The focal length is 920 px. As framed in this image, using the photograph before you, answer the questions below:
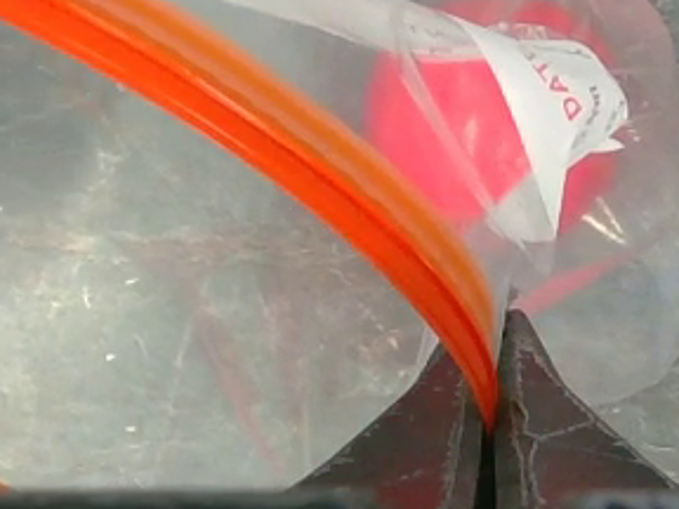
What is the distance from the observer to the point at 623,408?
1.089 ft

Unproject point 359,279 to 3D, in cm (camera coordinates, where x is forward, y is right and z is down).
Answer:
(33.3, 0.8, 0.9)

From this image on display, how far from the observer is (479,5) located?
323mm

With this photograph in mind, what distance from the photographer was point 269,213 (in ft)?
1.088

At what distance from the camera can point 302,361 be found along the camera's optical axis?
1.097 ft

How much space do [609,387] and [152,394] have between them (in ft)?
0.534

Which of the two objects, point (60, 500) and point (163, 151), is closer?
point (60, 500)

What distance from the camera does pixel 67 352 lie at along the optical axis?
336mm

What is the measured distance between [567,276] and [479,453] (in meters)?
0.241

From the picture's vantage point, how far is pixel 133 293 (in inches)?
13.18

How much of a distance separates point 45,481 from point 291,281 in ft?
0.352

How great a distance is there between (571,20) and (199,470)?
0.682 feet

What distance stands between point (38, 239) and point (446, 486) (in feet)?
0.911

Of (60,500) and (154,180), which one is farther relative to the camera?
(154,180)

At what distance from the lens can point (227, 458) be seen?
1.105 ft

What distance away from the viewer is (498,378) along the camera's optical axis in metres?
0.112

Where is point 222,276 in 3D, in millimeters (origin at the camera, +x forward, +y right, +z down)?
(333, -39, 8)

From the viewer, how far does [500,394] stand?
0.349ft

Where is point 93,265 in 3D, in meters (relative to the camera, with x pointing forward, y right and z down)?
(0.335, -0.083, 0.003)

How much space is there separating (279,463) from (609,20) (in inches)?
7.83
